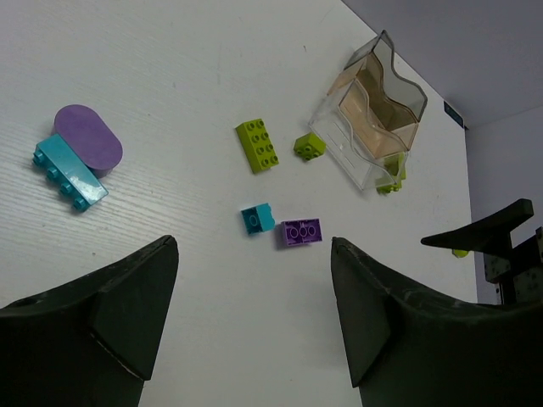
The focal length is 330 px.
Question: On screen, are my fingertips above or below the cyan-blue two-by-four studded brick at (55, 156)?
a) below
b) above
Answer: a

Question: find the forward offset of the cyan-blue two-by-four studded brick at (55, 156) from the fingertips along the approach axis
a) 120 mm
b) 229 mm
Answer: a

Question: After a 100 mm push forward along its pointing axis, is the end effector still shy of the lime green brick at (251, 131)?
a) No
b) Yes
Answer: b

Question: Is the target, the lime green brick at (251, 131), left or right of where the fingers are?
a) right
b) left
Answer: b

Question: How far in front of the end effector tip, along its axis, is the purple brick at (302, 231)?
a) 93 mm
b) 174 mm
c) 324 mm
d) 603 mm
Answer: b

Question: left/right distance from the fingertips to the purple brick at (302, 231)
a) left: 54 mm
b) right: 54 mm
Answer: b

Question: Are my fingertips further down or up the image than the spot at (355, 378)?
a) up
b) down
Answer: a

